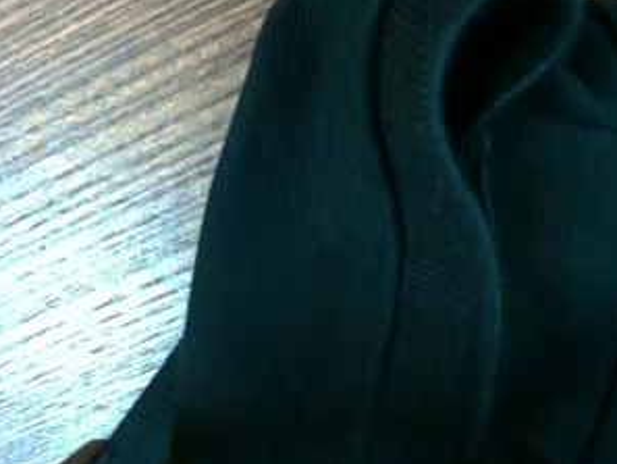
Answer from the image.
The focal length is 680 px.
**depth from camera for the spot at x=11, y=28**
Depth: 12.5 centimetres.

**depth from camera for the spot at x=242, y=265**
Depth: 10.7 centimetres.

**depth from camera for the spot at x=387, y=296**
Depth: 10.1 centimetres.

